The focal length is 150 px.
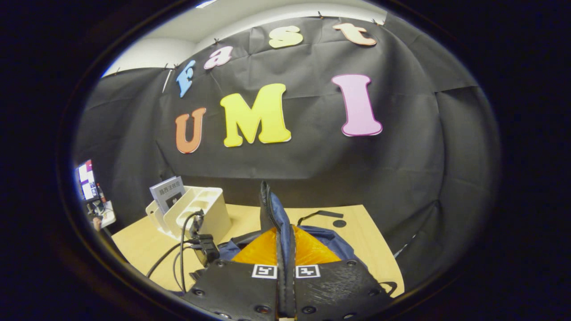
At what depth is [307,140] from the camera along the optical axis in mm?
565

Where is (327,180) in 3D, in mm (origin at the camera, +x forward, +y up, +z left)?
(597, -30, -186)

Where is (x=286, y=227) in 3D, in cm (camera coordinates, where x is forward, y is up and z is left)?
(13.1, -5.7, -0.3)

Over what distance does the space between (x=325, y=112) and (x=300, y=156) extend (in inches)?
9.09

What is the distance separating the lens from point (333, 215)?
0.595m

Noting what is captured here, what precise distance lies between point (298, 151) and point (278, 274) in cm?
55.7

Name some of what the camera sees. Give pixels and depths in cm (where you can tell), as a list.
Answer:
- white bookshelf (206,207)
- schoolbag (270,210): 15.4 cm
- wooden table (357,240): 40.7 cm

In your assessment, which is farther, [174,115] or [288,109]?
[174,115]

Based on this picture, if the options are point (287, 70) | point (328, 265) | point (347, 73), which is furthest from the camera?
point (287, 70)

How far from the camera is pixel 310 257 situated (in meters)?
0.083

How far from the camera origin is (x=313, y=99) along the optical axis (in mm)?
519

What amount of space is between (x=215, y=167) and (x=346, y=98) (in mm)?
730

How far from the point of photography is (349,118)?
474 mm

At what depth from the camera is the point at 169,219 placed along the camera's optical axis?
38.6cm

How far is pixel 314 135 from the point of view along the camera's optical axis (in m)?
0.550

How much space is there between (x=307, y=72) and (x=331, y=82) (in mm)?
127

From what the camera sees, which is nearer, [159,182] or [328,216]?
[328,216]

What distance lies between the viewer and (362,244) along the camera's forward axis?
1.253ft
